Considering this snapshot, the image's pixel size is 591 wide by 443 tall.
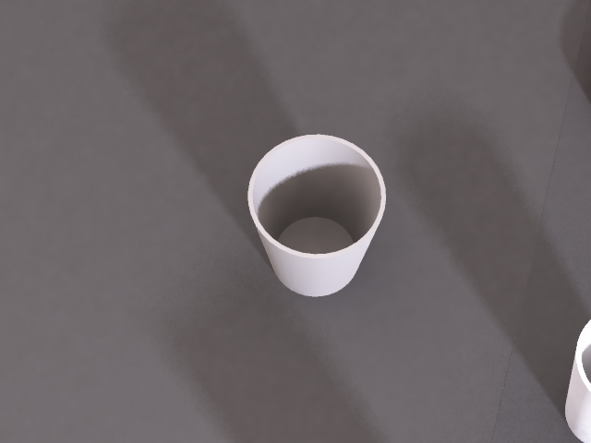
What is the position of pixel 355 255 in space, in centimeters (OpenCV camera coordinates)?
(3.8, 2.2, 95.7)

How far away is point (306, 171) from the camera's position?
100.1 centimetres

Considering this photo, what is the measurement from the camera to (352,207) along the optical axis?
1.018 metres

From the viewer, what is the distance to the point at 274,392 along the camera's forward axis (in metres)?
0.999

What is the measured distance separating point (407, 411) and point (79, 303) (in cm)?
23.5

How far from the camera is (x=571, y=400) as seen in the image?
949mm

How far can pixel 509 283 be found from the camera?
40.62 inches

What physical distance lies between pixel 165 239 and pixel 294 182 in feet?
0.345

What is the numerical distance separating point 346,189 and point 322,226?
48mm

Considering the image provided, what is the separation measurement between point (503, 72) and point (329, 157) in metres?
0.187

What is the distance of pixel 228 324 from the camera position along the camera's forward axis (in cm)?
101.9

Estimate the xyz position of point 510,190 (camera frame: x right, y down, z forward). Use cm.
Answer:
(15.2, -2.2, 106.2)

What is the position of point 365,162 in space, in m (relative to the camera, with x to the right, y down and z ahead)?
(0.045, -0.038, 0.969)

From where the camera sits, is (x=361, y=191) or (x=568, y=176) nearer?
(x=361, y=191)

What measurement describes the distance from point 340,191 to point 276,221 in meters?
0.049

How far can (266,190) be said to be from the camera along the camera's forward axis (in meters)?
0.986

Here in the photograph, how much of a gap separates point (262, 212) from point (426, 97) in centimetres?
17.9

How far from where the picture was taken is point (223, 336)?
3.332 ft

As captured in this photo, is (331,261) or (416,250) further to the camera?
(416,250)

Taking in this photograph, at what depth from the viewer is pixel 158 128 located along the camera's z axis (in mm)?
1083
